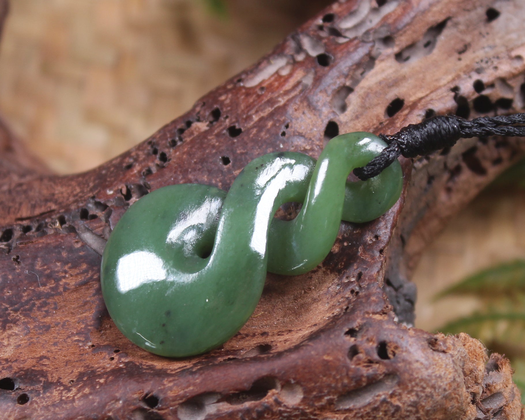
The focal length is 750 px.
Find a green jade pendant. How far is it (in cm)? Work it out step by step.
Pixel: (232, 243)
Edge pixels: (108, 311), (396, 161)
Size in pixels = sqrt((396 - 108)^2 + (311 - 161)^2) = 325 px
True size ≈ 4.5 cm
Depth = focal length * true size / size in pixels = 750 * 4.5 / 325 = 10.4 cm
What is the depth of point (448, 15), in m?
0.13
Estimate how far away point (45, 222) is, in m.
0.12
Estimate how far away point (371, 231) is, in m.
0.11
